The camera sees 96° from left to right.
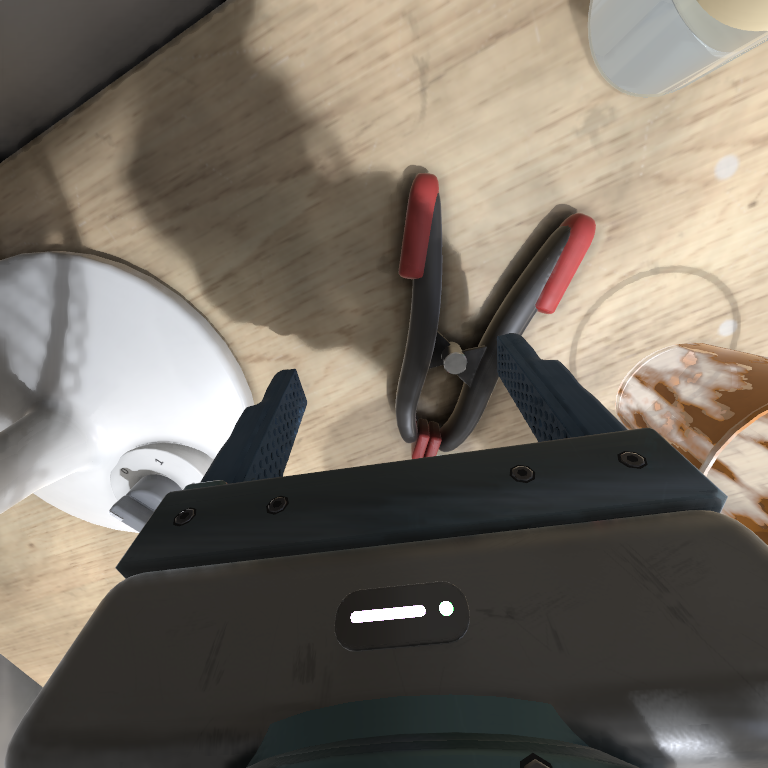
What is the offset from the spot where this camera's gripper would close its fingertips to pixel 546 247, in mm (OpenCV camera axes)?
(77, -64, 14)

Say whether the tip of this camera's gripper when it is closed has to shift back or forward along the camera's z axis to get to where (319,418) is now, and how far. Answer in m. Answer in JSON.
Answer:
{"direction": "forward", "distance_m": 0.076}

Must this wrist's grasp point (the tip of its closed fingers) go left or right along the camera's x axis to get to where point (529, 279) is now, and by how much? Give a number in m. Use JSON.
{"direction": "right", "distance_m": 0.068}

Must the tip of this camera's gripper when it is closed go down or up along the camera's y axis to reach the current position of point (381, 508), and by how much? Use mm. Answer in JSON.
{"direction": "down", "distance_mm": 30}

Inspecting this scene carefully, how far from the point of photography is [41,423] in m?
0.191

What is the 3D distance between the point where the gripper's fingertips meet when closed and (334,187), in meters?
0.106

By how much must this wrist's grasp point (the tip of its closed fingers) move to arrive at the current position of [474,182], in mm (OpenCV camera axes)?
(41, -98, 16)

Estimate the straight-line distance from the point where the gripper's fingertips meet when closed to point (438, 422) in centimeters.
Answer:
8.4

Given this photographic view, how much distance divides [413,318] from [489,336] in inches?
1.73

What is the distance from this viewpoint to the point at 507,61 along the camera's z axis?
0.160 m

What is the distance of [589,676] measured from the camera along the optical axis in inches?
1.58

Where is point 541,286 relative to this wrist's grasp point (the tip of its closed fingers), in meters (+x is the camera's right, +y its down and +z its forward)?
(0.074, -0.043, 0.012)

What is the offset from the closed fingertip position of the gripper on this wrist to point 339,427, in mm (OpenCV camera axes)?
(-37, 37, 78)

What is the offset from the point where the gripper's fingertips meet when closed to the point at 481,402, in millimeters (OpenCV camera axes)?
(50, 17, 37)

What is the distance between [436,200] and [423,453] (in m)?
0.140

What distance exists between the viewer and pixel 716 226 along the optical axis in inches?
7.07

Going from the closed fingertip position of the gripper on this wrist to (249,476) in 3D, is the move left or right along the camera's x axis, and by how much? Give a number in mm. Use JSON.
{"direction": "left", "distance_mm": 47}

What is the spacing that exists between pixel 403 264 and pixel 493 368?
0.075 meters

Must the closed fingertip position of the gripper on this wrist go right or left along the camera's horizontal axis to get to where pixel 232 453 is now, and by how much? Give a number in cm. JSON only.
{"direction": "left", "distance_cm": 5.5}

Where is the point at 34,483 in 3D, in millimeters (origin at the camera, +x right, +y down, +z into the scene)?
(-182, 52, 180)
